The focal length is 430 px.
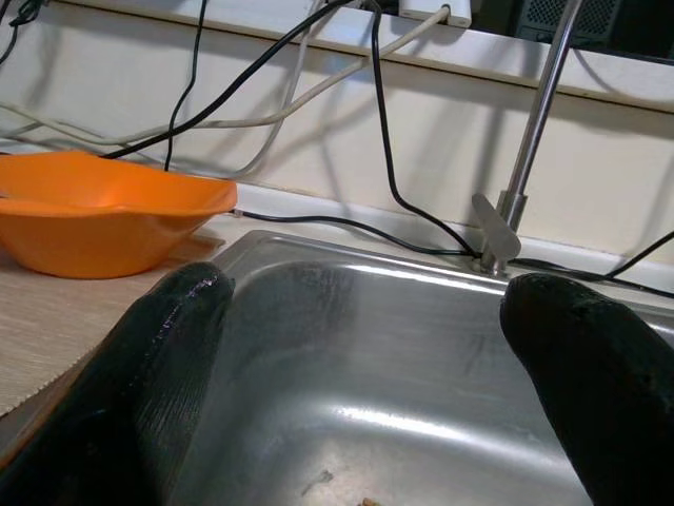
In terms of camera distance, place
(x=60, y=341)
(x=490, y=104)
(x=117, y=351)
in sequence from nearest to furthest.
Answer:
(x=117, y=351) → (x=60, y=341) → (x=490, y=104)

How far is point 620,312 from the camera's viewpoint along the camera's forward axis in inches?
2.84

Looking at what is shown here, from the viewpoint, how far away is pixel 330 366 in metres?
0.421

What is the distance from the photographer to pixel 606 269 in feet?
1.594

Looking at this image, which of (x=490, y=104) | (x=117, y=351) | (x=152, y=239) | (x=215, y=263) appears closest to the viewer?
(x=117, y=351)

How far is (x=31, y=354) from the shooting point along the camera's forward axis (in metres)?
0.178

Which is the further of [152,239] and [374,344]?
[374,344]

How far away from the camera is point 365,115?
0.475 m

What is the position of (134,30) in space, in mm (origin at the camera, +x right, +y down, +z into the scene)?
(-226, -241, 464)

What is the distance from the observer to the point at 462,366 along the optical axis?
1.394ft

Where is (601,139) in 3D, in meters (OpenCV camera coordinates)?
(0.290, -0.119, 0.462)

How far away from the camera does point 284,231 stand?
18.16 inches

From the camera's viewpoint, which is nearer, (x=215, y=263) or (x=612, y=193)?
(x=215, y=263)

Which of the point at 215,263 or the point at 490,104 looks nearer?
the point at 215,263

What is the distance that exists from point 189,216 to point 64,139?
35.8 centimetres

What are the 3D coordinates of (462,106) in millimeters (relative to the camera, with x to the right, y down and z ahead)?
(138, -155, 465)

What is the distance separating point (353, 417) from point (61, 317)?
29.7 cm

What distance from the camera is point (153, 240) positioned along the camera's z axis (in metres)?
0.249

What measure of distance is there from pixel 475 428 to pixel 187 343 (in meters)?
0.433

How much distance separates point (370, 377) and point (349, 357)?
32mm

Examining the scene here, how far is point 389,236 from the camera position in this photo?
1.565 ft

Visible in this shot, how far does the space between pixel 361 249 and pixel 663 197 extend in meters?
0.350

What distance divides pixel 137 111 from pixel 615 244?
0.578 m
